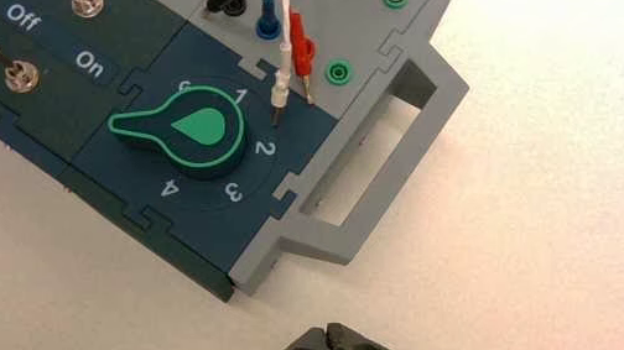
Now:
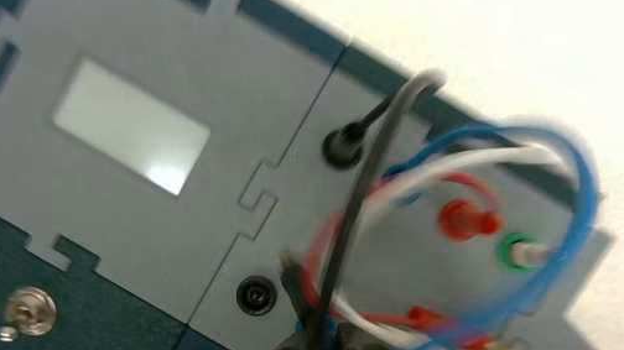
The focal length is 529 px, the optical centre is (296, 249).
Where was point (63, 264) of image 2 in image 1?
out of view
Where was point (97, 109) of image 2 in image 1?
out of view
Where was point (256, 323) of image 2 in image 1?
[233, 20]
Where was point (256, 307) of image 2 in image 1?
[234, 14]
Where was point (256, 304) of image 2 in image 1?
[233, 10]
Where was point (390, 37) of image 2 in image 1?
out of view
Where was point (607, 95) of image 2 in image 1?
[473, 2]
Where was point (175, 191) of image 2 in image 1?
out of view
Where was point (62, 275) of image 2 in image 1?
out of view
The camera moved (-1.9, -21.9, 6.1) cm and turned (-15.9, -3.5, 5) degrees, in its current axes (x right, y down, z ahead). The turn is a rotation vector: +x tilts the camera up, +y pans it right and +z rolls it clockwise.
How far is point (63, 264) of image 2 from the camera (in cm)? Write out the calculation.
Match in image 1: out of view, so can't triangulate
Estimated depth ~ 18.2 cm
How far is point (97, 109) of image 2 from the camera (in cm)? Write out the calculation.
Match in image 1: out of view, so can't triangulate
Estimated depth ~ 17.6 cm
